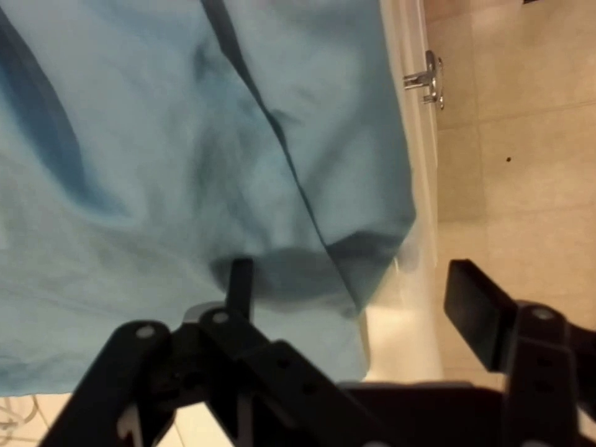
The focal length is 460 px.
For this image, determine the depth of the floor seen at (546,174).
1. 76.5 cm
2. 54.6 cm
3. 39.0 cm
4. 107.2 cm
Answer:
4
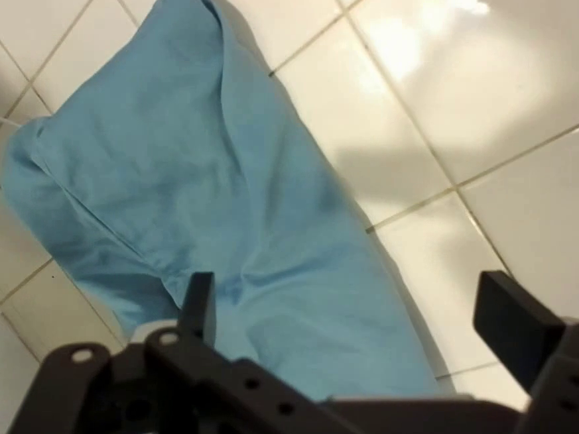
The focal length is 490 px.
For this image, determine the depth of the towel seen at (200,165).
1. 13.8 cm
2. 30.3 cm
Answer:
2
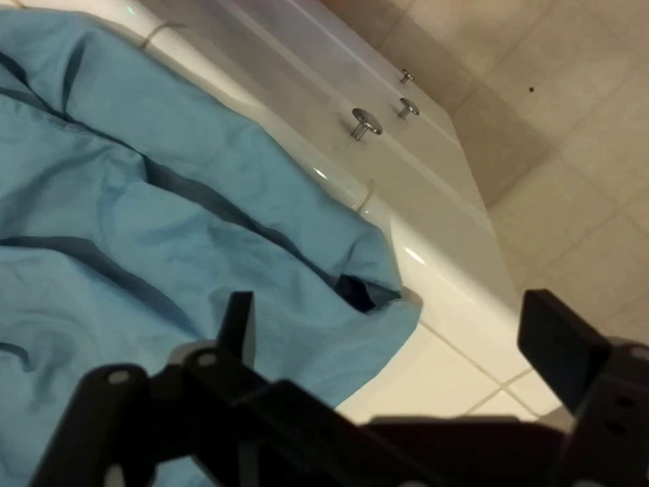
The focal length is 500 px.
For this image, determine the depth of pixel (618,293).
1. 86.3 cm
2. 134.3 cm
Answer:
2
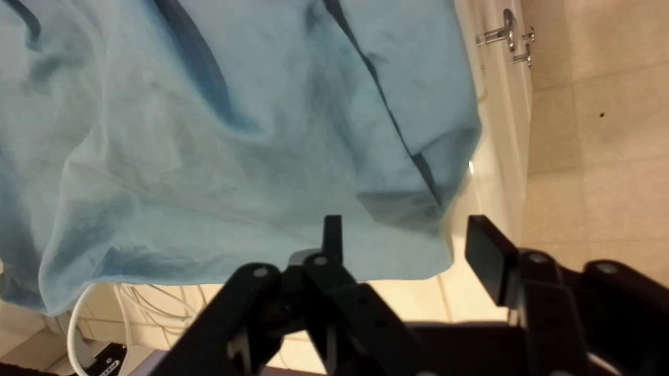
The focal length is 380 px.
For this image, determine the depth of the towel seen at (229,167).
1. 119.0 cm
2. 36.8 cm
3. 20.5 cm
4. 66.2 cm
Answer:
3
